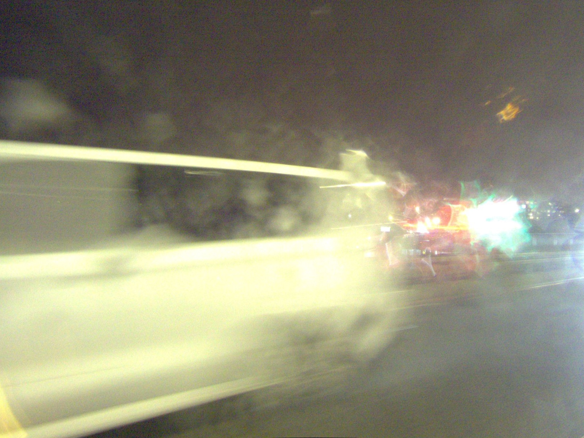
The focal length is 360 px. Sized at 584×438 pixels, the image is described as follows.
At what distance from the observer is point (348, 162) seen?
320 centimetres

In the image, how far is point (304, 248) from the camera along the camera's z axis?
9.31 ft

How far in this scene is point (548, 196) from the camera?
2170 inches

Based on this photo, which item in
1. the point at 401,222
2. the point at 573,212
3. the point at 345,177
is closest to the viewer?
the point at 345,177

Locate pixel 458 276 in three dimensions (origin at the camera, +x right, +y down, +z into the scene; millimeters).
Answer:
(4255, 1395, 8863)

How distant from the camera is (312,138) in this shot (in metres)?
2.86

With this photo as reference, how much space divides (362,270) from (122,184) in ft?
6.56

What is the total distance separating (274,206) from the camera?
9.47ft

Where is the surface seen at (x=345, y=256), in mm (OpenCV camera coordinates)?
(456, 306, 3022)

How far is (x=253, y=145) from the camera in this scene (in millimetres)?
2735

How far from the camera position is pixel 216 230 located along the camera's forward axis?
248 centimetres

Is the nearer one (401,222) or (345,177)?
(345,177)

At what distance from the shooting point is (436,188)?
3.31 meters

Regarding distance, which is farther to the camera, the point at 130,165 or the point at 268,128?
the point at 268,128

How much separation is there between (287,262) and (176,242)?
0.80m

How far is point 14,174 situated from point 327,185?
2.08 meters

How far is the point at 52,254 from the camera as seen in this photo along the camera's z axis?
2.16 m

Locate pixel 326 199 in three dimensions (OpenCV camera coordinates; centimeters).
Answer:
(29, -16, 299)

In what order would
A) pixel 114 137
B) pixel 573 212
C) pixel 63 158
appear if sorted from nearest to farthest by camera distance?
pixel 114 137
pixel 63 158
pixel 573 212

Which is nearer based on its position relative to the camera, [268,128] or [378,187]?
[268,128]

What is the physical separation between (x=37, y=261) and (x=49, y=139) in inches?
26.7

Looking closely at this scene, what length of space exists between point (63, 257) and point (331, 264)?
6.00ft

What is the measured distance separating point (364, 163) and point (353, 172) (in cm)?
13
